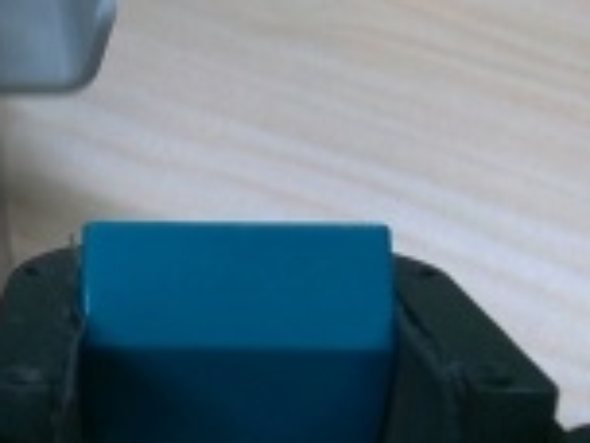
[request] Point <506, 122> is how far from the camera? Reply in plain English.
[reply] From the lens, point <506, 122> is about 25.0 cm away.
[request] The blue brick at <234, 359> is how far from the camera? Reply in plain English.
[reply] From the lens, the blue brick at <234, 359> is about 8.6 cm away.
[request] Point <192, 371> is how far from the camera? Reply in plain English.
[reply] From the lens, point <192, 371> is about 8.6 cm away.
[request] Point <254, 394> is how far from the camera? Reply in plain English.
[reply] From the lens, point <254, 394> is about 8.7 cm away.
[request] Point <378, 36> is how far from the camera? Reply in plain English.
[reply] From the lens, point <378, 36> is about 26.2 cm away.
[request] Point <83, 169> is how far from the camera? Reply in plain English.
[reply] From the lens, point <83, 169> is about 23.3 cm away.
